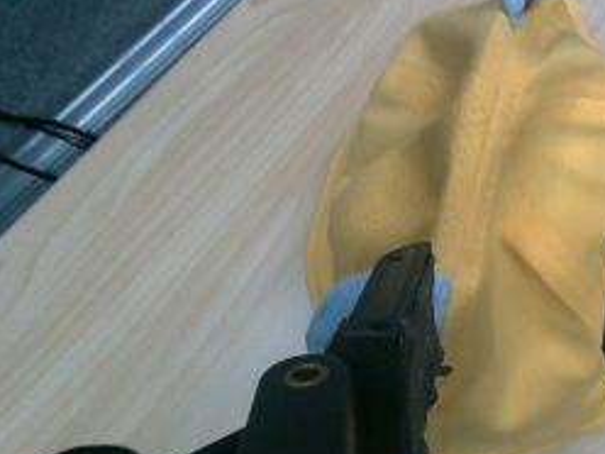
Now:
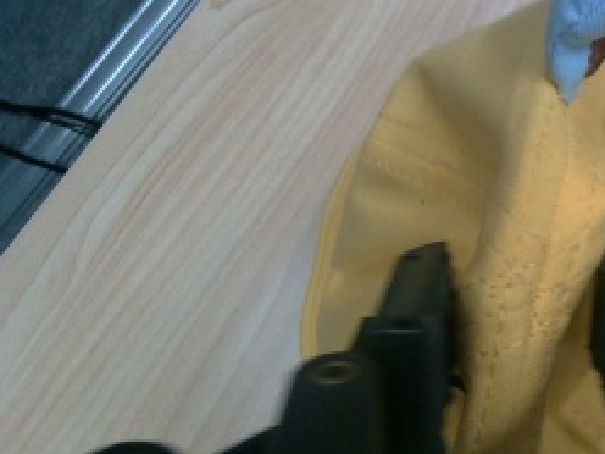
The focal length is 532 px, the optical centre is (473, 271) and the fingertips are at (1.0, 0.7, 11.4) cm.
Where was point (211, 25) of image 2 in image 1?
[248, 19]
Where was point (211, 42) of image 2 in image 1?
[247, 32]
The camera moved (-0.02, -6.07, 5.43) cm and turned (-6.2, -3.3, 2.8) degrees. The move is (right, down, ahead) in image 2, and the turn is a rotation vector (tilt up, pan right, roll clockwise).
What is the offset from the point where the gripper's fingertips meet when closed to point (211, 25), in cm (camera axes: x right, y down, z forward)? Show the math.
Same point in image 1: (248, 19)
Lens distortion: small
Without the rotation = (248, 19) rotated by (6.2, 3.3, -2.8) degrees = (258, -37)
Parallax in y = -37 - 25 = -62 px
Pixels from centre = -37 - 271 = -308 px
Depth = (focal length * move down - pixels from centre * move ahead) / parallax = (532 * (-6.07) - (-308) * 5.43) / (-62) = (-3229.24 - (-1672.44)) / (-62) = -1556.8 / (-62) = 25.1 cm
Right of the camera: about -12.6 cm
Down from the camera: about -11.8 cm
From the fingertips = (right, down, depth) - fingertips = (-12.6, -11.8, 25.1) - (1.0, 0.7, 11.4) = (-13.6, -12.5, 13.7) cm
Would the fingertips close on that exact spot? no
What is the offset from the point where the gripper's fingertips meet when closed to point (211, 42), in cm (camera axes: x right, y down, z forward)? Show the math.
Same point in image 1: (247, 32)
Lens distortion: small
Without the rotation = (247, 32) rotated by (6.2, 3.3, -2.8) degrees = (258, -23)
Parallax in y = -23 - 42 = -65 px
Pixels from centre = -23 - 271 = -294 px
Depth = (focal length * move down - pixels from centre * move ahead) / parallax = (532 * (-6.07) - (-294) * 5.43) / (-65) = (-3229.24 - (-1596.42)) / (-65) = -1632.82 / (-65) = 25.1 cm
Right of the camera: about -12.5 cm
Down from the camera: about -10.9 cm
From the fingertips = (right, down, depth) - fingertips = (-12.5, -10.9, 25.1) - (1.0, 0.7, 11.4) = (-13.5, -11.6, 13.7) cm
Would the fingertips close on that exact spot? no
